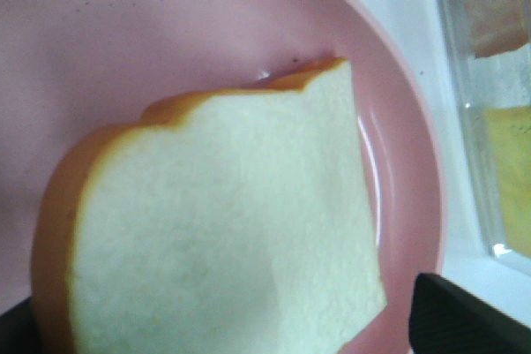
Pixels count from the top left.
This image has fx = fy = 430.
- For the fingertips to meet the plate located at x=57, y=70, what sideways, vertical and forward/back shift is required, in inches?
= left by 2.4, up by 2.3, forward by 1.9
